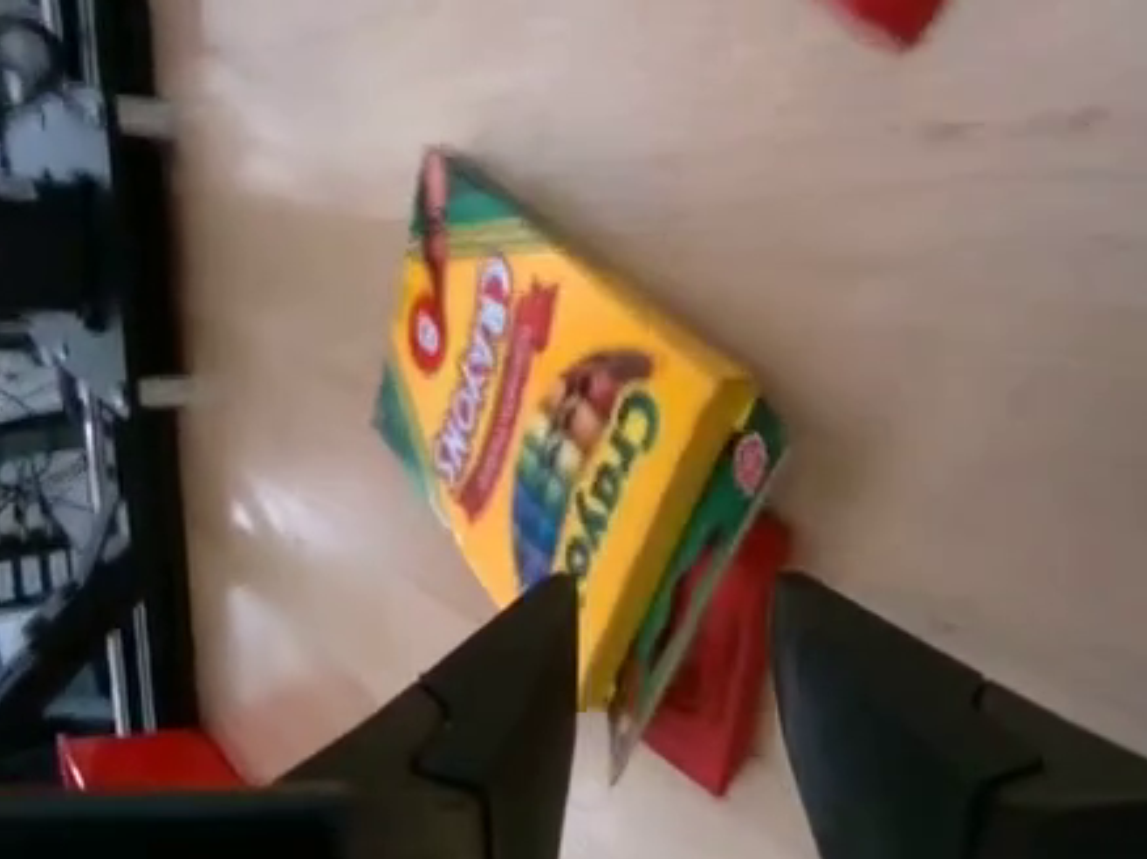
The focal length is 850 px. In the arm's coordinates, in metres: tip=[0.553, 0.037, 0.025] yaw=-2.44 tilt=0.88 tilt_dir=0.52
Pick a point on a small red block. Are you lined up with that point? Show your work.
Small red block: pixel (718, 687)
Where the gripper would land if lowered straight down: (833, 560)
Offset right in the image ≈ -0.016 m
Offset up in the image ≈ -0.025 m
Image right, in the arm's axes = (cos(yaw), sin(yaw)) = (cos(-2.44), sin(-2.44)) = (-0.764, -0.645)
Image up, in the arm's axes = (-sin(yaw), cos(yaw)) = (0.645, -0.764)
Move = offset right · image right + offset up · image up = -0.016 · (-0.764, -0.645) + (-0.025) · (0.645, -0.764) = (-0.004, 0.029) m
Goal = tip + move = (0.553, 0.037) + (-0.004, 0.029) = (0.549, 0.066) m
Length of the move = √((-0.004)² + 0.029²) = 0.029 m
Lined up (within 0.02 m)? 0.029 ≥ 0.02, so no
